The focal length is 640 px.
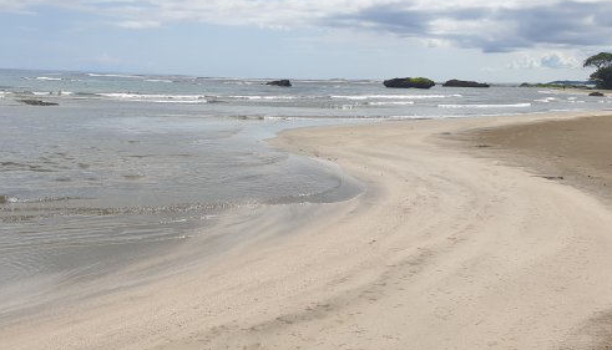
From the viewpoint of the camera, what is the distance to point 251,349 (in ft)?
15.4

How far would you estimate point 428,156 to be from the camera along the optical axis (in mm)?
17449

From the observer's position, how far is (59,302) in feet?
18.9

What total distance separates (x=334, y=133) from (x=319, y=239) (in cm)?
1613

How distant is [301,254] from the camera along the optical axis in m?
7.45

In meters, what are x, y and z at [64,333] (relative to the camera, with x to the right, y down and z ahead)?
(-1.91, 1.25, 4.92)

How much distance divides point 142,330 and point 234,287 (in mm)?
1337

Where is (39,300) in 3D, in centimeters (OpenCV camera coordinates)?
(-249, 118, 581)

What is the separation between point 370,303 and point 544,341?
56.2 inches

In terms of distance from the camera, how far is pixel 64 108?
35.5 meters

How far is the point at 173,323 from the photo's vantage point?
16.9ft

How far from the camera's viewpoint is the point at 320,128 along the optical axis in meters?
26.3

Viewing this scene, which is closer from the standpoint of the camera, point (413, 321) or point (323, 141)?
point (413, 321)

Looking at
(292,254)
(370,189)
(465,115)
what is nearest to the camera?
(292,254)

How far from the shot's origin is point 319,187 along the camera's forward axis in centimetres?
1253

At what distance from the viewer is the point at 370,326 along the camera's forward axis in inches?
205

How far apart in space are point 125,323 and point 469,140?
754 inches

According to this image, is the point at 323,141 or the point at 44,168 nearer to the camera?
the point at 44,168

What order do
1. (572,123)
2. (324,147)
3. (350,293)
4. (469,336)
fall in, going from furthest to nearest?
(572,123), (324,147), (350,293), (469,336)

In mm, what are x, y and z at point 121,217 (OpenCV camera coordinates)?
(-2746, 633, 9330)

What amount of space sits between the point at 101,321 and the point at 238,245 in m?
2.87

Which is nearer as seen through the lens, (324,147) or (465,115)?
(324,147)

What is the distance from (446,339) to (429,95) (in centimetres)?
7638
